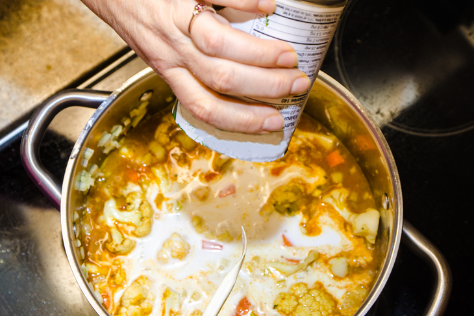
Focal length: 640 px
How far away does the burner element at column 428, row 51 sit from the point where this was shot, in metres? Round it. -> ~0.55 m.
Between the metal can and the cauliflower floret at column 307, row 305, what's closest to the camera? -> The metal can.
